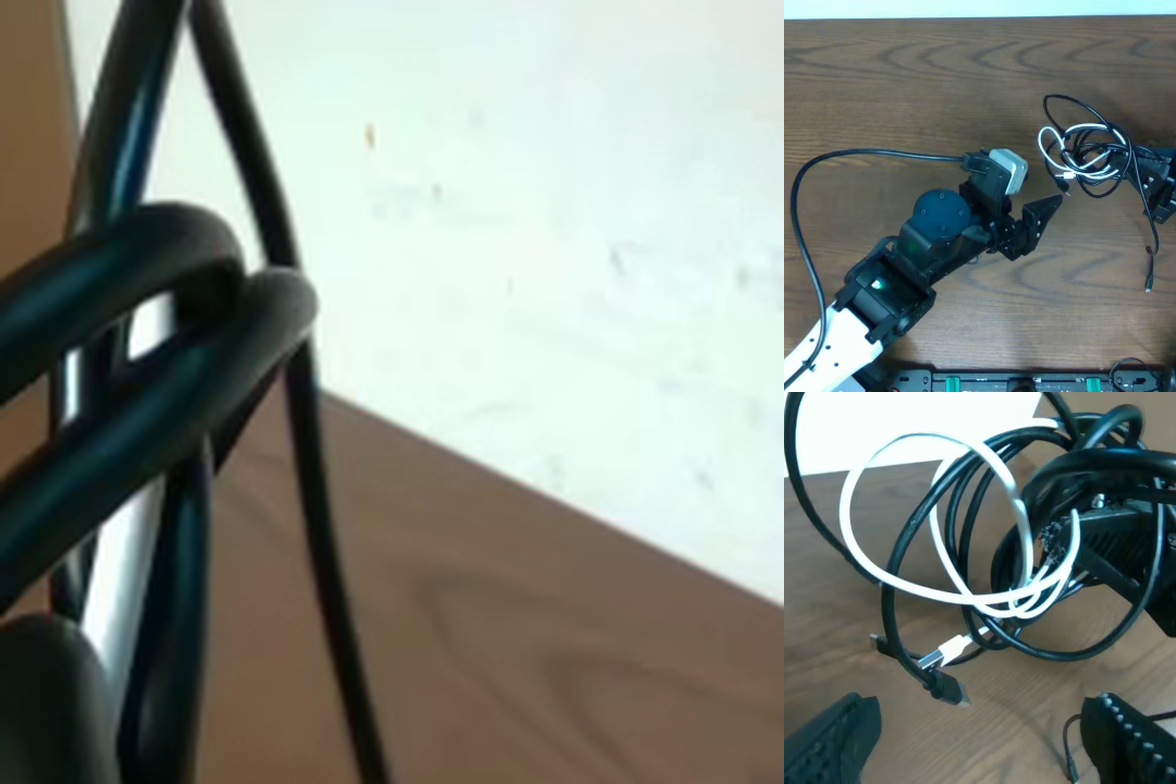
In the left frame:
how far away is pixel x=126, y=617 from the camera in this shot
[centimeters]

10.5 centimeters

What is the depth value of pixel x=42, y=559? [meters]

0.092 meters

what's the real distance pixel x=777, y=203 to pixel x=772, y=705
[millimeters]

198 millimeters

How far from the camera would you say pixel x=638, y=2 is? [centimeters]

65.0 centimeters

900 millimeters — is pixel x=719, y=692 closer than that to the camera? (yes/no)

yes

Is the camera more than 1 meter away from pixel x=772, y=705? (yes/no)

no

